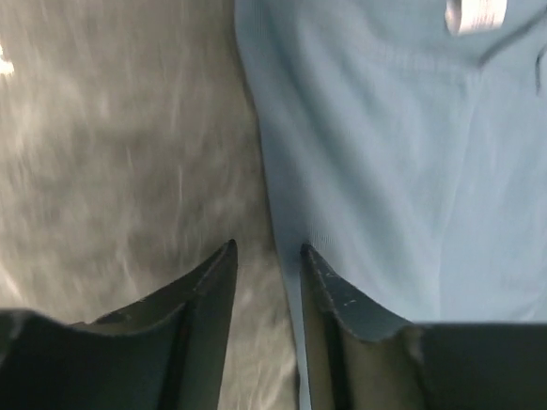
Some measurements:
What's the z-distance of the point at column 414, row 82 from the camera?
0.167 m
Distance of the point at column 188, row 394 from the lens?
0.069 m
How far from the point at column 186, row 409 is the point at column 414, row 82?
0.158 m
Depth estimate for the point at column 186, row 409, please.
0.072 m
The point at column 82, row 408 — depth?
0.039 m
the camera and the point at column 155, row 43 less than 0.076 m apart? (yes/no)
no
